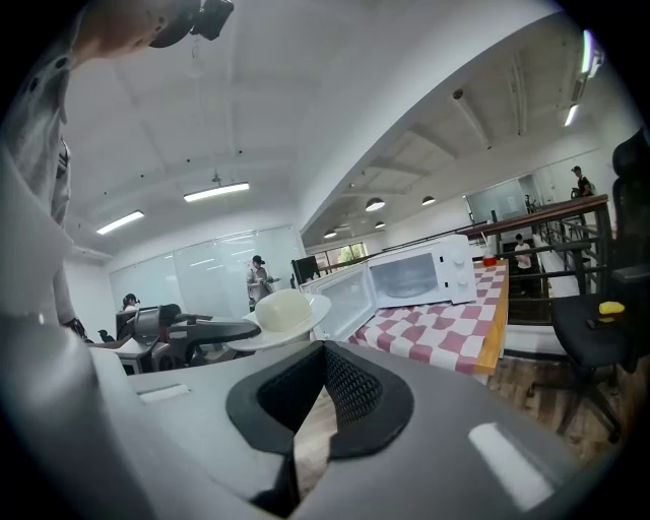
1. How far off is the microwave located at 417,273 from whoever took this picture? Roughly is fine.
61 centimetres
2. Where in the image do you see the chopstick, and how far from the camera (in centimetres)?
No chopstick visible
